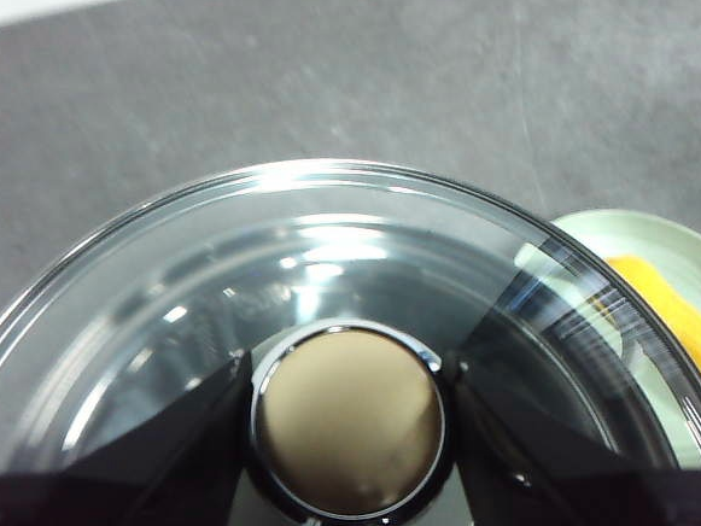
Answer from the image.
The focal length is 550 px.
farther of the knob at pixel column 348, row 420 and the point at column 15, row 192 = point at column 15, row 192
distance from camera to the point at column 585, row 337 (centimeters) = 17.5
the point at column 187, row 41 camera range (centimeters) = 54.5
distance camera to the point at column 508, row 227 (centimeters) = 19.3
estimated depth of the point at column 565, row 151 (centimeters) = 50.0
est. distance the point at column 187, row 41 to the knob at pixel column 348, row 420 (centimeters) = 53.2
